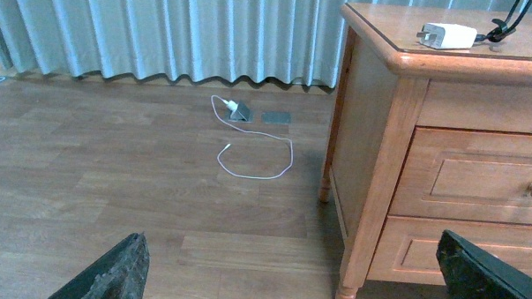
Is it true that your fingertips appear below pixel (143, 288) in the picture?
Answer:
no
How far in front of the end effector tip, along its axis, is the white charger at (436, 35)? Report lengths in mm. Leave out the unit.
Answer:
345
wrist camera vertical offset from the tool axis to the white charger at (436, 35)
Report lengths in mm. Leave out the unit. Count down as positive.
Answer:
-10
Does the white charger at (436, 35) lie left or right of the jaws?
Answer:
right
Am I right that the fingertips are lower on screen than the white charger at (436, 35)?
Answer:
yes
